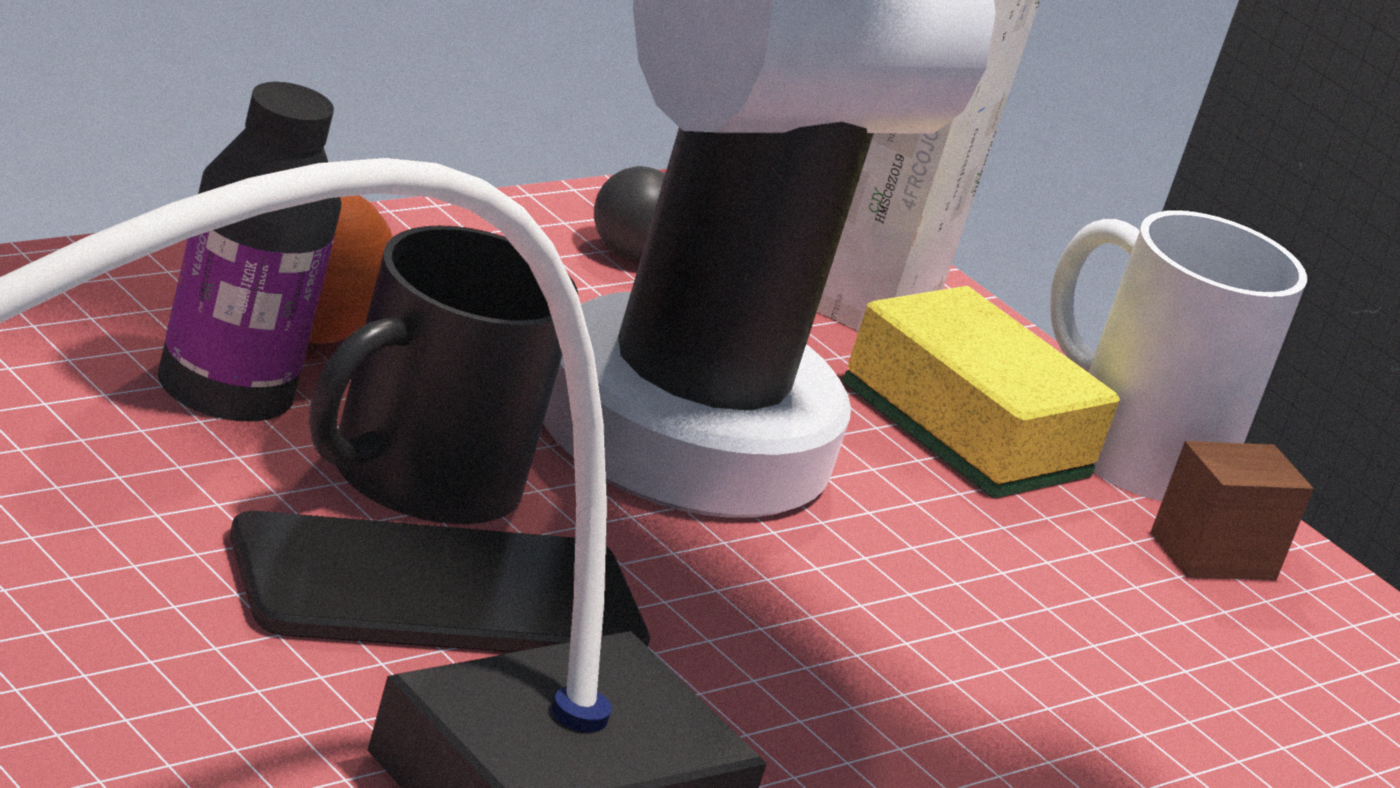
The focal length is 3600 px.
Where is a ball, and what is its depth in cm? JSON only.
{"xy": [627, 209], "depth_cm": 151.6}
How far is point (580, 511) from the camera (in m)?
1.16
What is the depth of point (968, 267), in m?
3.86
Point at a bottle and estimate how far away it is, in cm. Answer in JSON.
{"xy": [254, 271], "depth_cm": 130.1}
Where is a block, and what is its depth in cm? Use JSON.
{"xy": [1231, 510], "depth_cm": 141.2}
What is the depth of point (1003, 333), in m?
1.48
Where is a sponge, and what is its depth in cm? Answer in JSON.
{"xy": [980, 390], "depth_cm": 143.3}
